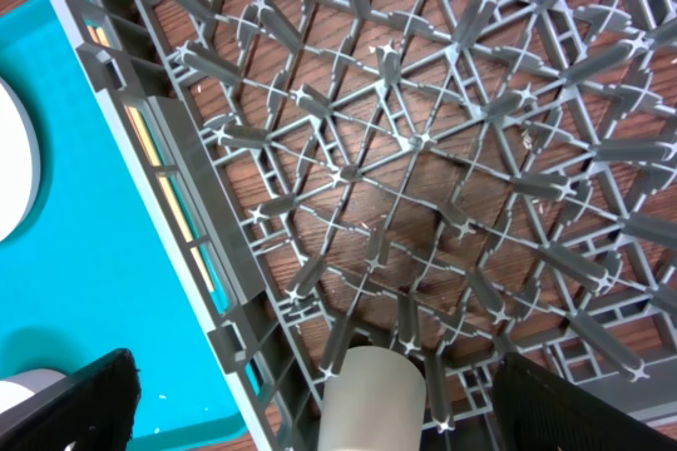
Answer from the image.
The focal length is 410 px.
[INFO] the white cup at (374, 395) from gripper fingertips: 19.2 centimetres
